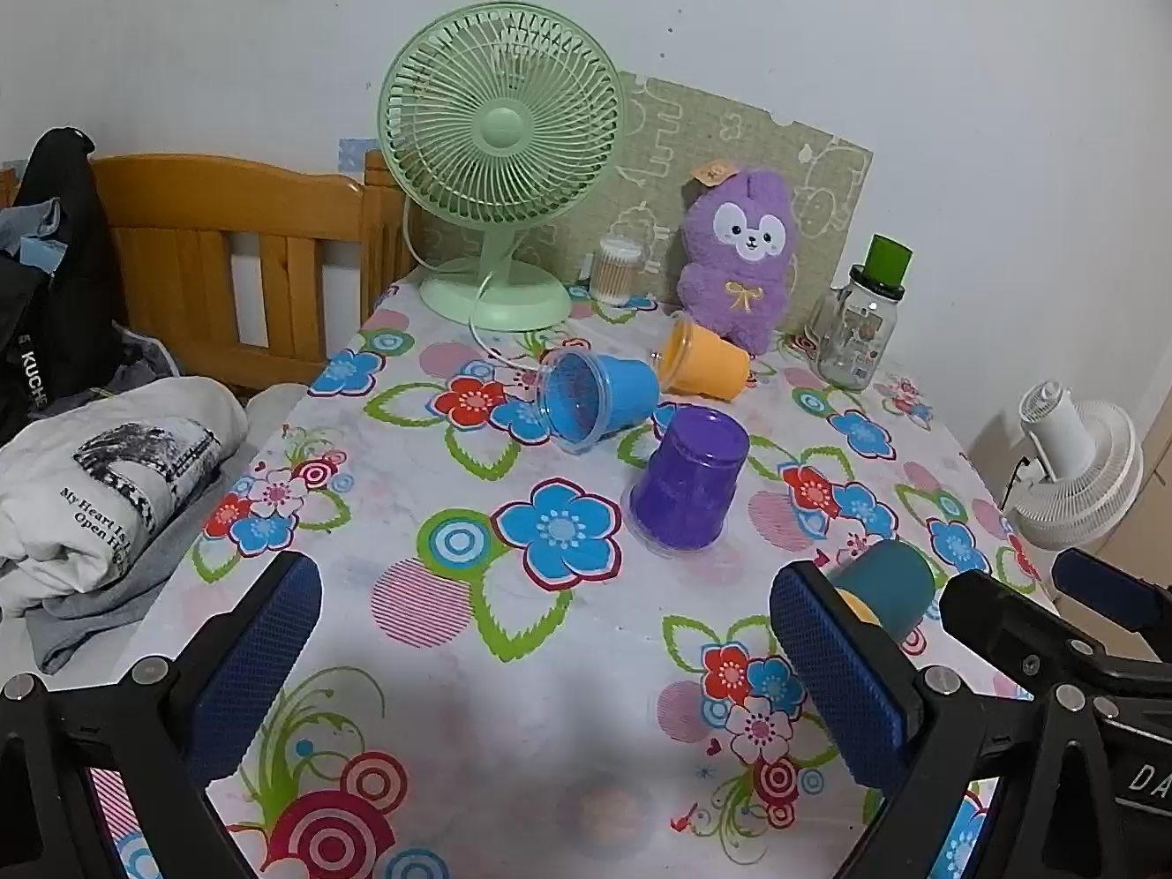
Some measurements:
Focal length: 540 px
The purple cup near (680, 499): how wide (millimeters)?
=> Around 59mm.
Which has the larger distance to the camera, the green desk fan or the purple plush toy?
=> The purple plush toy.
I'm trying to figure out if the blue cup near (588, 395) or the purple cup near (680, 499) is closer to the camera. Which?
=> The purple cup.
